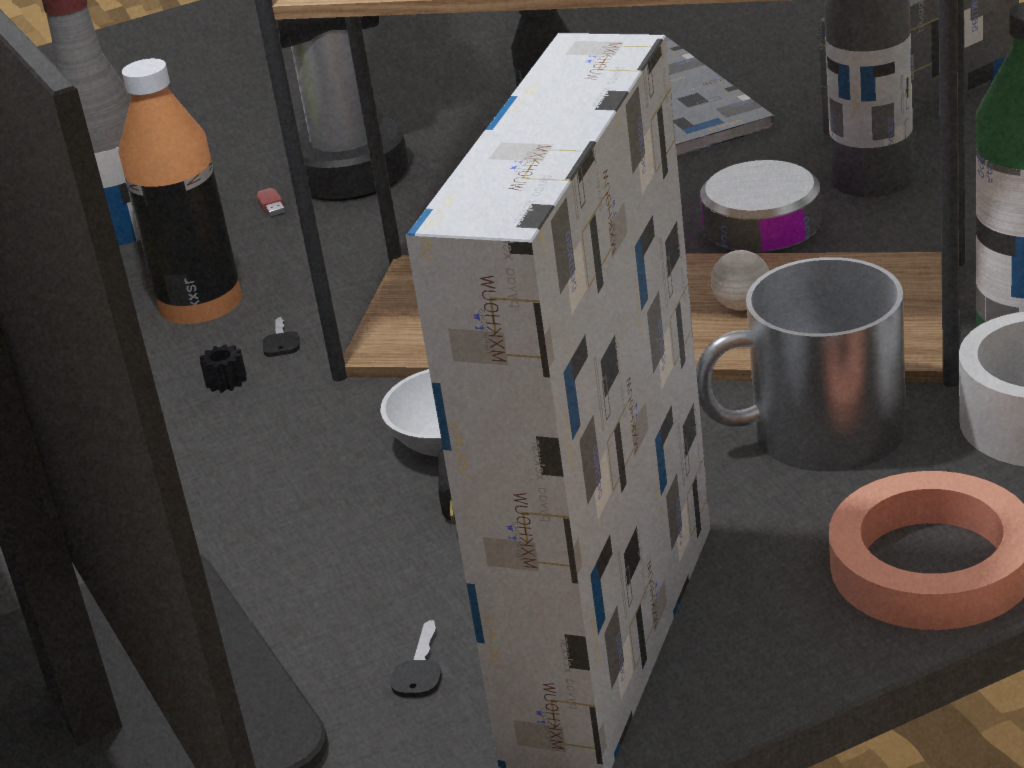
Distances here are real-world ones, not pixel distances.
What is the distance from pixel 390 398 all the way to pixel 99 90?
337 mm

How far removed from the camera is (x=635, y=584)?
100.5 centimetres

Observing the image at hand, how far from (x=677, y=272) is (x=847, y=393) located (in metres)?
0.17

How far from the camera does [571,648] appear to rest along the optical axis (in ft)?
3.08

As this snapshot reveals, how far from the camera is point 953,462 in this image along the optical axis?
1.17m

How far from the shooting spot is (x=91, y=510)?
0.87m

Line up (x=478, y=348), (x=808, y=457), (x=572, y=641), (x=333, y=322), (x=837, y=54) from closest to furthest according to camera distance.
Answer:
(x=478, y=348)
(x=572, y=641)
(x=808, y=457)
(x=333, y=322)
(x=837, y=54)

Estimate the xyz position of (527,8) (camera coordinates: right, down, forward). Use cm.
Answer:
(0.9, -21.9, 116.1)

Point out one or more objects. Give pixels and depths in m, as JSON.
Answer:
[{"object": "mug", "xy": [820, 376], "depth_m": 1.142}, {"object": "key", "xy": [281, 341], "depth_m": 1.380}]

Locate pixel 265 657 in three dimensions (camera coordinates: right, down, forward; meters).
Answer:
(-0.134, 0.148, 1.082)

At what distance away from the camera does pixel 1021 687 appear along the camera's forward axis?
2.17 metres

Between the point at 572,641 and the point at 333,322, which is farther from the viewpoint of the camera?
the point at 333,322

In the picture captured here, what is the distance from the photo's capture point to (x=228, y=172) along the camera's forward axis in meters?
1.63

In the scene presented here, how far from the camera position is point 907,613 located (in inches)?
41.19

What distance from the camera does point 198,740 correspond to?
2.702 ft

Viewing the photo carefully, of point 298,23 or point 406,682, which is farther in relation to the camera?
point 298,23

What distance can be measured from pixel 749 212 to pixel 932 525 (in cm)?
34.0

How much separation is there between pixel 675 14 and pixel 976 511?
2.641ft
